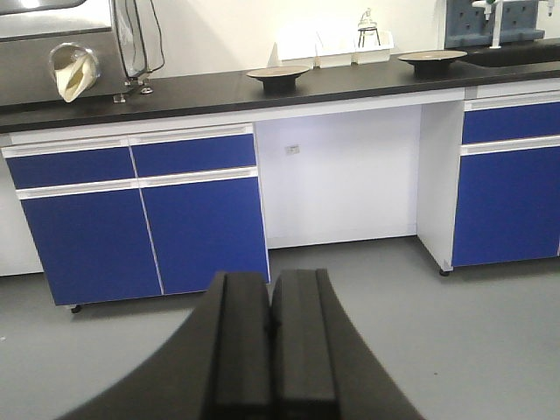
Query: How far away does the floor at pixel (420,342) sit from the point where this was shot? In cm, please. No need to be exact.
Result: 137 cm
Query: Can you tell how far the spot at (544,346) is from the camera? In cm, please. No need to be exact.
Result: 130 cm
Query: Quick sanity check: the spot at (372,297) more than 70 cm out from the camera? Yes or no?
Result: Yes
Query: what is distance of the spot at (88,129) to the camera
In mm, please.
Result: 1338 mm
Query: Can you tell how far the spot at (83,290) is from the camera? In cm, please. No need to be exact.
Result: 157 cm
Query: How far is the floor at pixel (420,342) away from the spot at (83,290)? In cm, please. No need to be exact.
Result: 117 cm
